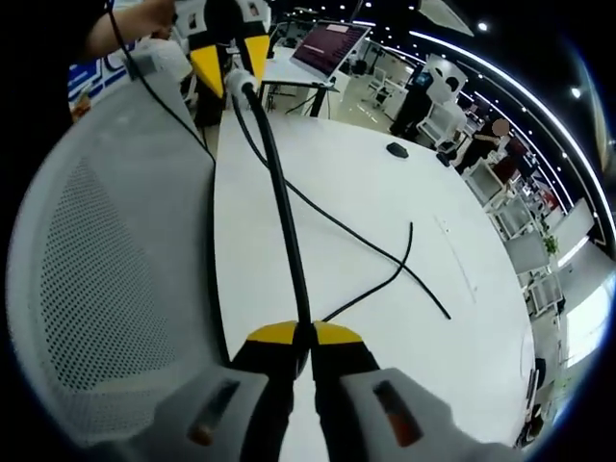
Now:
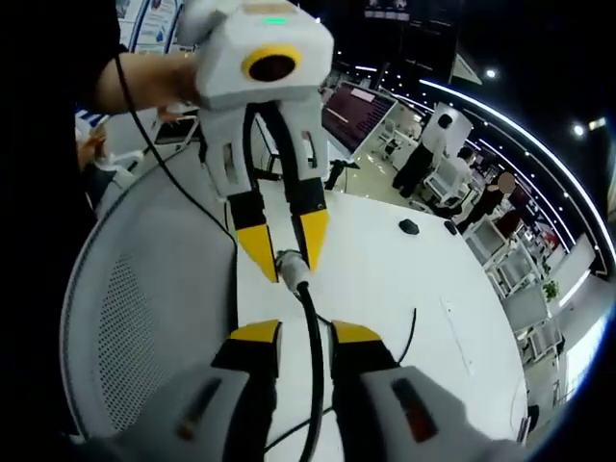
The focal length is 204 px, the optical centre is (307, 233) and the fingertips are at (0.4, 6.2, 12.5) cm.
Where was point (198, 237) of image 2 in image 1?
[176, 154]
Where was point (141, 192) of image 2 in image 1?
[115, 101]
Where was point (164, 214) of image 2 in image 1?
[138, 126]
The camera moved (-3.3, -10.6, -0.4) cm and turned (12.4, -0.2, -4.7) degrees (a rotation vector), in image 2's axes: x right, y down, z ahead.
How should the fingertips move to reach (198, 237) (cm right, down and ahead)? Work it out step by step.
In image 1: (176, 154)
Lens distortion: too large to triangulate
Depth ~ 27.2 cm
Right of the camera ~ -16.1 cm
Down from the camera ~ 0.6 cm
Offset = (right, down, depth) - fingertips = (-16.1, 0.6, 27.2) - (0.4, 6.2, 12.5) = (-16.5, -5.6, 14.7) cm
Between the fingers? no
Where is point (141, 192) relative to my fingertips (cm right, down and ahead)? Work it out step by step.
In image 1: (115, 101)
Lens distortion: too large to triangulate
Depth ~ 15.8 cm
Right of the camera ~ -17.3 cm
Down from the camera ~ -4.3 cm
Offset = (right, down, depth) - fingertips = (-17.3, -4.3, 15.8) - (0.4, 6.2, 12.5) = (-17.7, -10.5, 3.3) cm
Between the fingers? no
